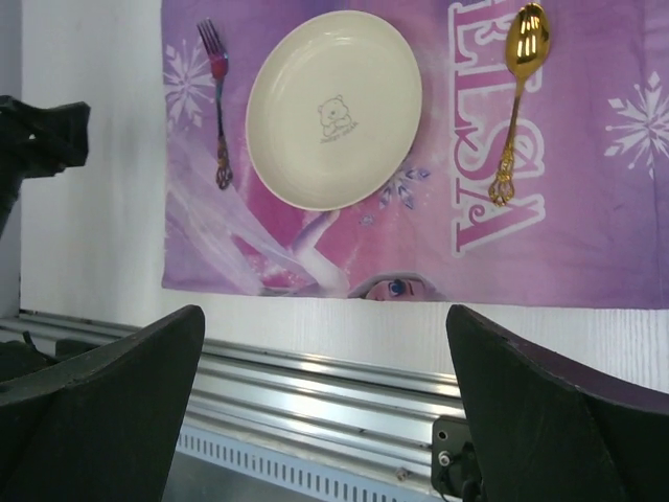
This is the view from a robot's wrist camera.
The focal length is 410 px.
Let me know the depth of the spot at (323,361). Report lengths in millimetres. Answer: 446
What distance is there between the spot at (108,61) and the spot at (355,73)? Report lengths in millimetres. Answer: 420
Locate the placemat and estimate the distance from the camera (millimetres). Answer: (585,241), 329mm
